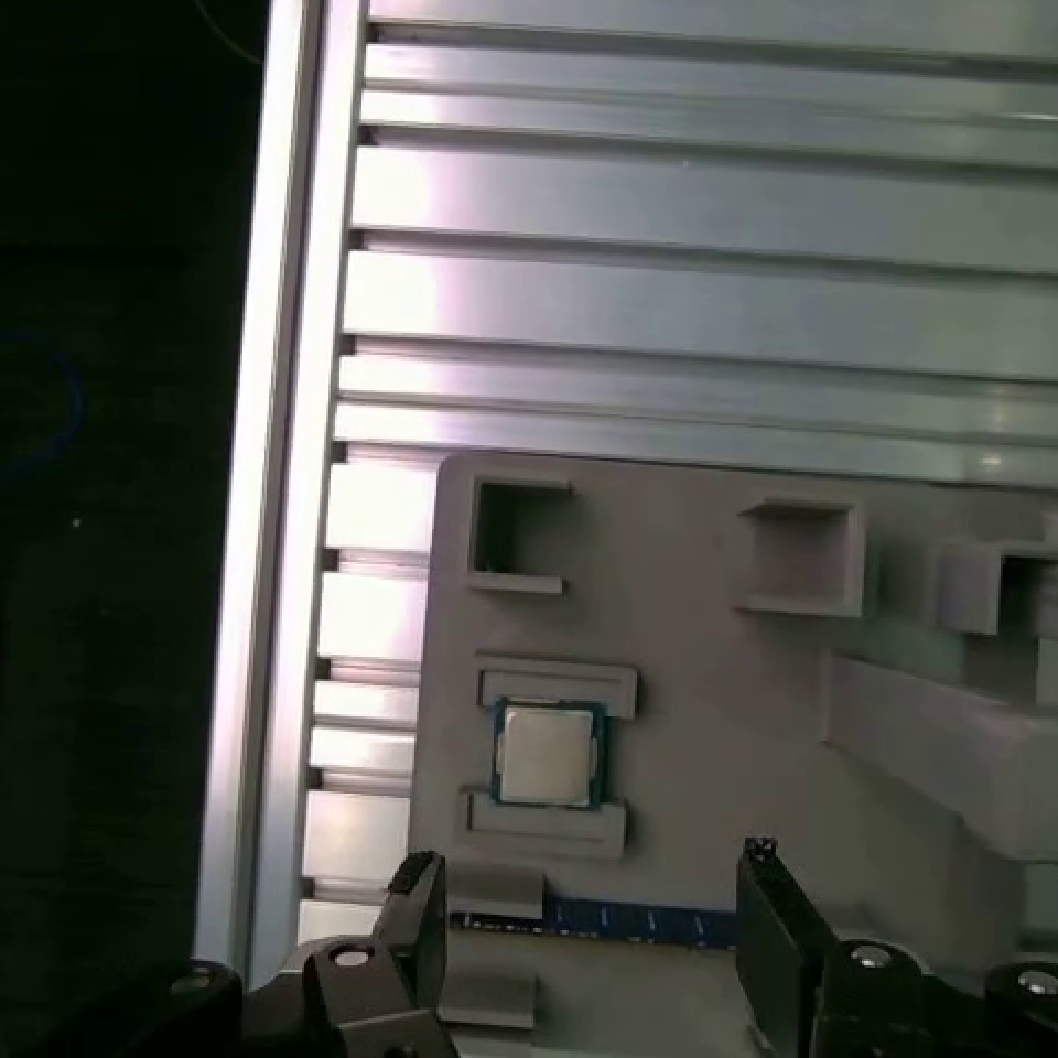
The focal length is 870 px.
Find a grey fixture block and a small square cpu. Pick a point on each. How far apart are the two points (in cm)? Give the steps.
Grey fixture block: pixel (1043, 783), depth ≈ 16.9 cm
Small square cpu: pixel (549, 743), depth ≈ 29.5 cm
Offset in the image plane ≈ 9.8 cm
Depth offset = 29.5 - 16.9 = 12.6 cm
Straight-line distance = √(offset in the image plane² + depth offset²) = √(9.8² + 12.6²) = 16.0 cm
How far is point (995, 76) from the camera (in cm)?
32.3
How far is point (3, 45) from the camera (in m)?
1.23
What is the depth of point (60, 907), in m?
1.17
